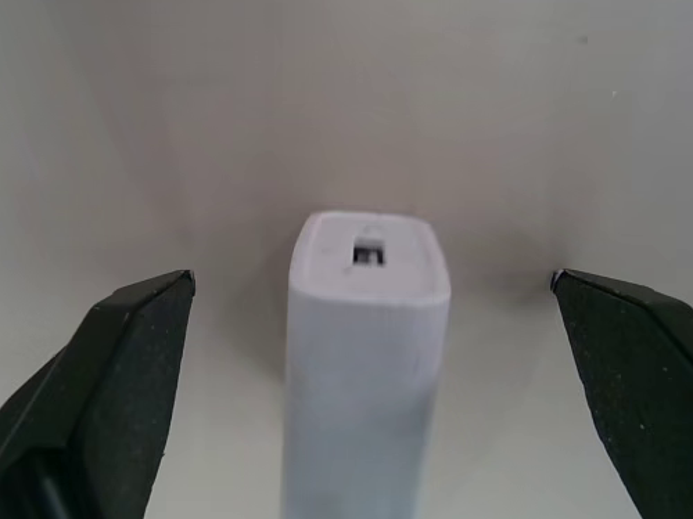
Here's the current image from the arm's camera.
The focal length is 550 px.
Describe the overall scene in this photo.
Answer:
A white, block-shaped object with rounded edges stands on a plain, pale grayish surface. Two dark gripper fingers reach in from the left and right sides, with the object between them. The surface has soft shadows and faint reflections, and nothing else stands on it in view.
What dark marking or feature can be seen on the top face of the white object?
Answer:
A small dark rectangular opening
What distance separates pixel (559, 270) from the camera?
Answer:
The range from the camera to pixel (559, 270) is 4 inches.
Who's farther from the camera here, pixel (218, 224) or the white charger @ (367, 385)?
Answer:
Ranking pixel (218, 224) and the white charger @ (367, 385) by depth, the farther comes out as pixel (218, 224).
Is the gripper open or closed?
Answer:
Open
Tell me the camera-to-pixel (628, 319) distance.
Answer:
Pixel (628, 319) appears at a camera distance of 3 inches.
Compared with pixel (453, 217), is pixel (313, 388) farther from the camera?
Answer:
No
